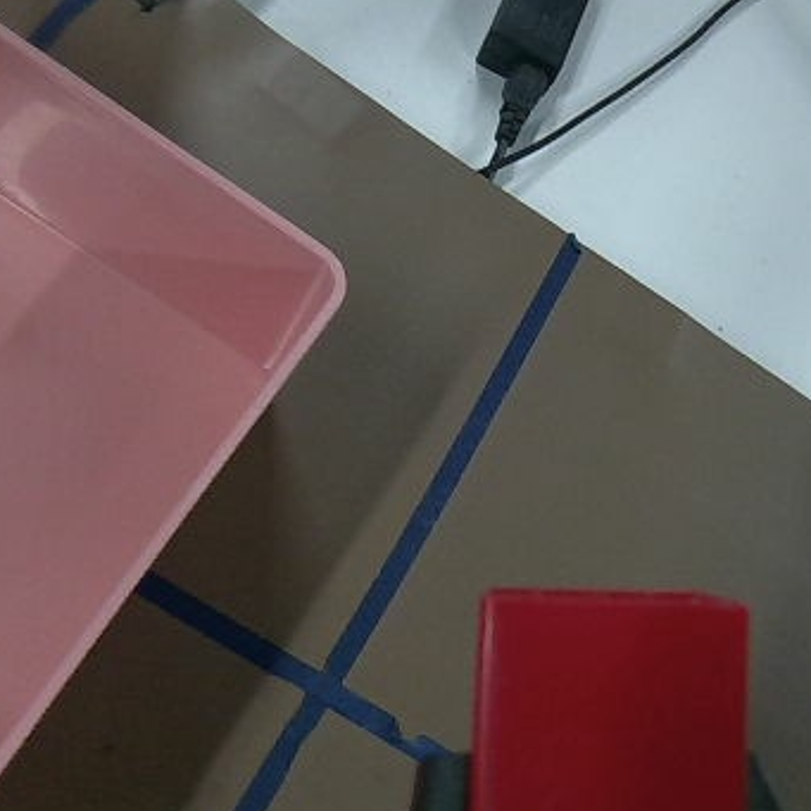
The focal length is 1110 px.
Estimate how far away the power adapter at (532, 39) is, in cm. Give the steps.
Real span ≈ 4.3 cm
Edges: (494, 22), (566, 54)
Span in the image = √((566 − 494)² + (54 − 22)²) = 79 px
Distance = focal length × real span ÷ span in the image = 1110 × 4.3 ÷ 79 = 60.4 cm
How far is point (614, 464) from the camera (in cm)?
49.3
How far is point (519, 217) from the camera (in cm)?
51.5
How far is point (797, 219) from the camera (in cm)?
66.6
